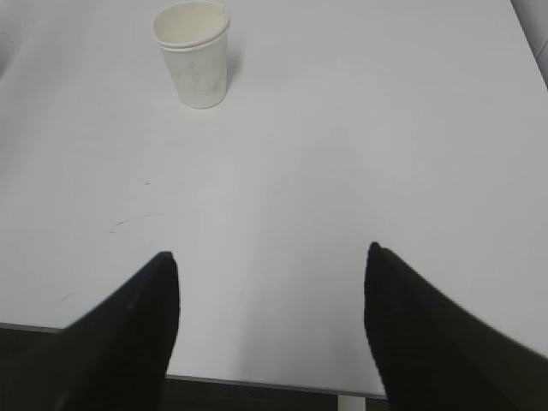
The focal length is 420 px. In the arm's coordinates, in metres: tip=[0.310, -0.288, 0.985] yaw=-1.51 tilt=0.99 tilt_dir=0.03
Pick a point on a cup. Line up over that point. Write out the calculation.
Cup: at (191, 29)
Spot straight below the gripper: (257, 387)
Error right in the image: about -0.069 m
Error up in the image: about 0.330 m
Image right, in the arm's axes = (cos(yaw), sin(yaw)) = (cos(-1.51), sin(-1.51)) = (0.061, -0.998)
Image up, in the arm's axes = (-sin(yaw), cos(yaw)) = (0.998, 0.061)
Move = error right * image right + error up * image up = -0.069 * (0.061, -0.998) + 0.330 * (0.998, 0.061) = (0.325, 0.089) m
Target = tip + move = (0.310, -0.288) + (0.325, 0.089) = (0.635, -0.199) m
Length of the move = sqrt(0.325^2 + 0.089^2) = 0.337 m
Lined up already (within 0.02 m)? 0.337 >= 0.02, so no
